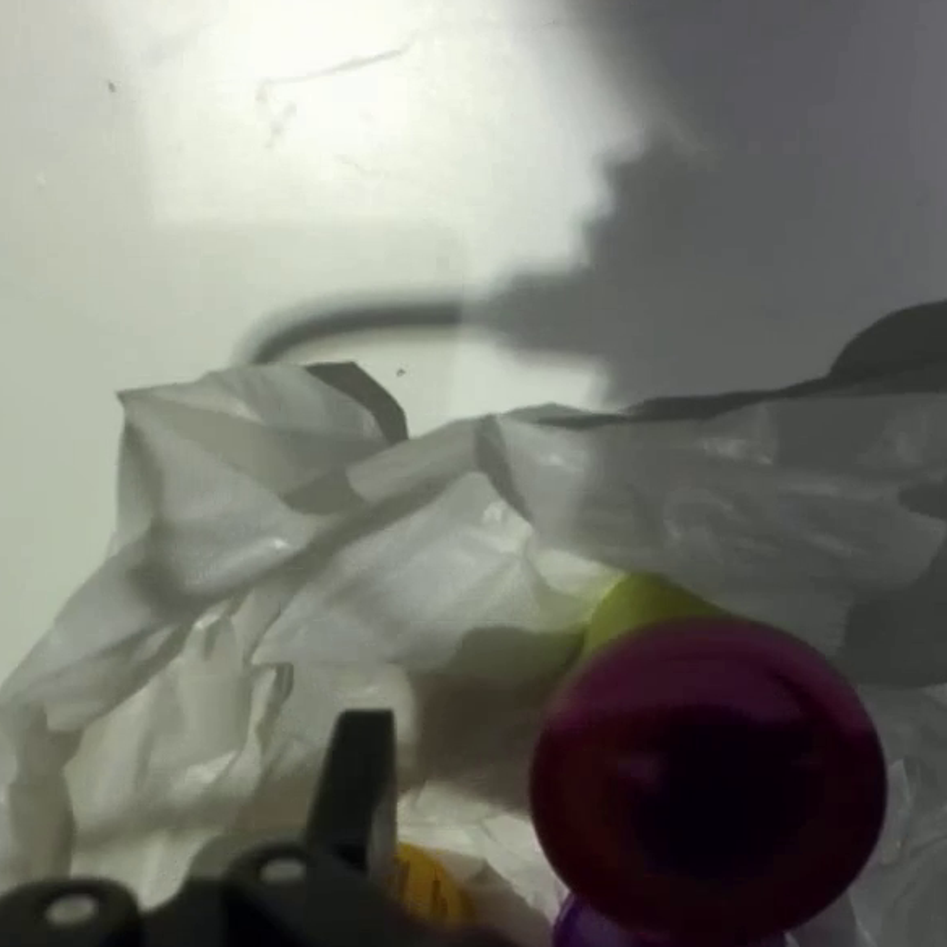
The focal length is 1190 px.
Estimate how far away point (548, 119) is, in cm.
19.6
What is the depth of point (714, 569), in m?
0.17
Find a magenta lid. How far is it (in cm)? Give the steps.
Location: (707, 784)
Edges: (544, 723), (874, 845)
Apparent size = √((874 - 544)² + (845 - 723)²) = 352 px
True size ≈ 5.0 cm
Depth = focal length · true size / apparent size = 1190 · 5.0 / 352 = 16.9 cm
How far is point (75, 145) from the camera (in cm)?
20.3
